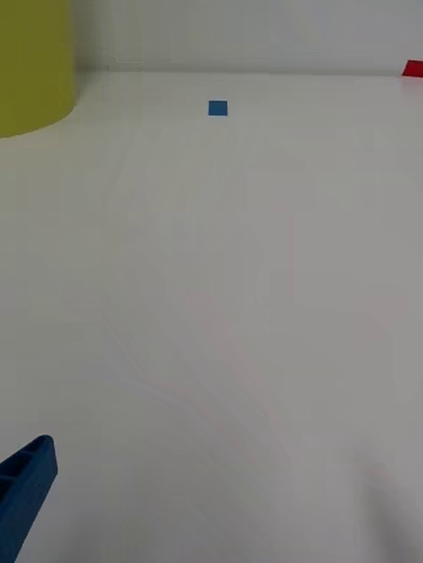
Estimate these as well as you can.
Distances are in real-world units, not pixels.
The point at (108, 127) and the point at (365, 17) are 319 millimeters apart.
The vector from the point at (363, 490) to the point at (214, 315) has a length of 123 millimeters.
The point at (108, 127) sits 479 millimeters from the camera.
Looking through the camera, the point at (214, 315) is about 290 millimeters away.
